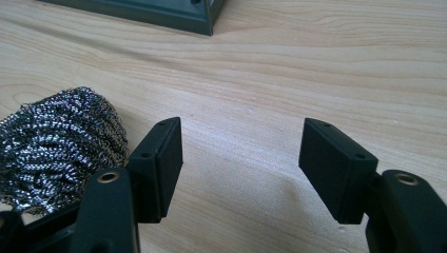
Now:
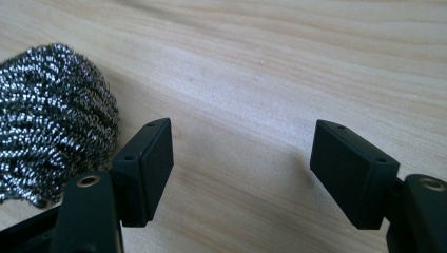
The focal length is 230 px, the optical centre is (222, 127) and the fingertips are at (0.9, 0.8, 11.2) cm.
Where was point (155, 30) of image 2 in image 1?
[163, 76]
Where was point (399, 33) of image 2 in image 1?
[374, 69]
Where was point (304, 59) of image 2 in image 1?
[290, 94]
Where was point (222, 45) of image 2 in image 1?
[219, 86]
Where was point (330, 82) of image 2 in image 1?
[315, 113]
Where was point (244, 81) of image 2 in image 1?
[238, 115]
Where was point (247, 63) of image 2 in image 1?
[240, 100]
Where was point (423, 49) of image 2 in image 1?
[397, 81]
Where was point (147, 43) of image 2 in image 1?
[155, 87]
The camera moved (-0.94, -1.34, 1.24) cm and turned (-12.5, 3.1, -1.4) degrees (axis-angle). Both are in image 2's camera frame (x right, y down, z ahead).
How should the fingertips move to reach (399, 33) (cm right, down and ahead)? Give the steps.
In image 1: (374, 69)
Lens distortion: small
With the camera's turn undone = (374, 69) rotated by (12.5, -3.1, 1.4) degrees = (370, 19)
Parallax in x = 370 - 399 = -29 px
Pixels from centre = 370 - 222 = 148 px
Depth = (focal length * move right - pixels from centre * move ahead) / parallax = (230 * (-0.94) - 148 * 1.24) / (-29) = (-216.2 - 183.52) / (-29) = -399.72 / (-29) = 13.8 cm
Right of the camera = (x - centre x) * depth / focal length = (399 - 222) * 13.8 / 230 = 10.6 cm
Down from the camera = (y - centre y) * depth / focal length = (33 - 127) * 13.8 / 230 = -5.6 cm
From the fingertips = (right, down, depth) - fingertips = (10.6, -5.6, 13.8) - (0.9, 0.8, 11.2) = (9.7, -6.4, 2.6) cm
Between the fingers? no
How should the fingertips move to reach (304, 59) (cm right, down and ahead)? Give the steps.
In image 1: (290, 94)
Lens distortion: small
With the camera's turn undone = (290, 94) rotated by (12.5, -3.1, 1.4) degrees = (281, 43)
Parallax in x = 281 - 304 = -23 px
Pixels from centre = 281 - 222 = 59 px
Depth = (focal length * move right - pixels from centre * move ahead) / parallax = (230 * (-0.94) - 59 * 1.24) / (-23) = (-216.2 - 73.16) / (-23) = -289.36 / (-23) = 12.6 cm
Right of the camera = (x - centre x) * depth / focal length = (304 - 222) * 12.6 / 230 = 4.5 cm
Down from the camera = (y - centre y) * depth / focal length = (59 - 127) * 12.6 / 230 = -3.7 cm
From the fingertips = (right, down, depth) - fingertips = (4.5, -3.7, 12.6) - (0.9, 0.8, 11.2) = (3.6, -4.5, 1.4) cm
Between the fingers? no
